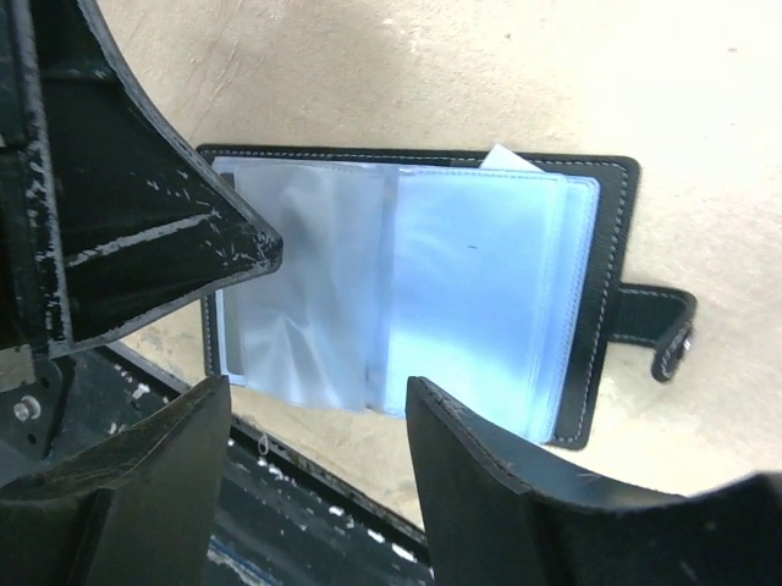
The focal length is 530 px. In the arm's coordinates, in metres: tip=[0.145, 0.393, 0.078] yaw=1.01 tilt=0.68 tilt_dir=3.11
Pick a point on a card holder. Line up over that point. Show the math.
Card holder: at (638, 314)
Going straight down, the gripper lands at: (377, 333)
Error right in the picture ≈ 0.088 m
Error up in the picture ≈ 0.015 m
Picture right, in the arm's axes = (cos(yaw), sin(yaw)) = (cos(1.01), sin(1.01)) = (0.532, 0.847)
Picture up, in the arm's axes = (-sin(yaw), cos(yaw)) = (-0.847, 0.532)
Move = error right × picture right + error up × picture up = 0.088 × (0.532, 0.847) + 0.015 × (-0.847, 0.532) = (0.034, 0.083) m
New position = tip + move = (0.145, 0.393) + (0.034, 0.083) = (0.179, 0.476) m
Distance to move = √(0.034² + 0.083²) = 0.090 m
Lined up to begin with (within 0.02 m)? 0.090 ≥ 0.02, so no
